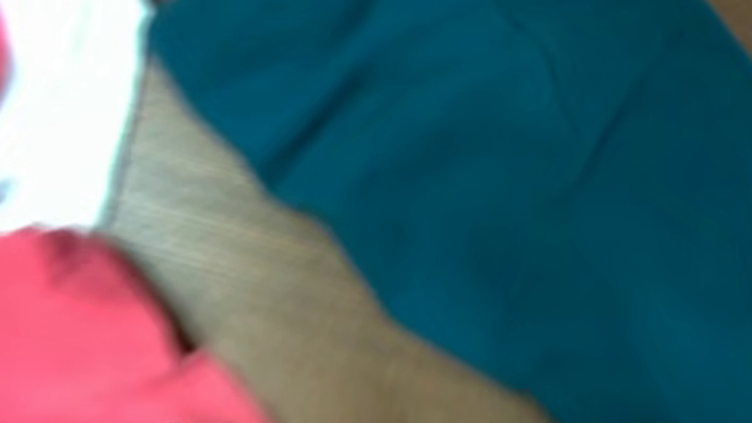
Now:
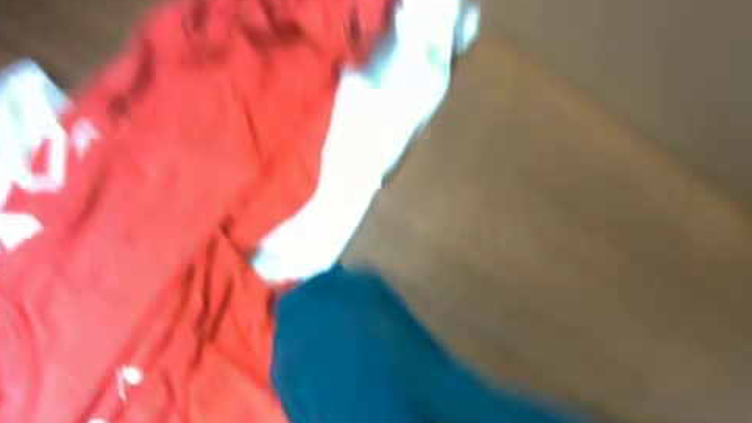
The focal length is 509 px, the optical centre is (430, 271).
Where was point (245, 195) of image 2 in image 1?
out of view
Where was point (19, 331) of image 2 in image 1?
out of view
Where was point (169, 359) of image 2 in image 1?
out of view
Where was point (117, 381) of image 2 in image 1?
out of view
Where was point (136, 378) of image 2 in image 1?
out of view
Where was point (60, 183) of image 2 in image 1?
out of view
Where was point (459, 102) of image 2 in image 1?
out of view
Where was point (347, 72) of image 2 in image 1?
out of view
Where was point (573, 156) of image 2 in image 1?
out of view
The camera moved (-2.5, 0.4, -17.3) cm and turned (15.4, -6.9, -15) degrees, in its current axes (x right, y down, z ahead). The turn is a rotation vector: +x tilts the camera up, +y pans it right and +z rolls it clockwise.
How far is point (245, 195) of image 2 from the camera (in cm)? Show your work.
In image 1: out of view, so can't triangulate
Estimated depth ≈ 38.0 cm
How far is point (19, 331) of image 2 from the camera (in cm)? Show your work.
In image 1: out of view, so can't triangulate
Estimated depth ≈ 34.5 cm
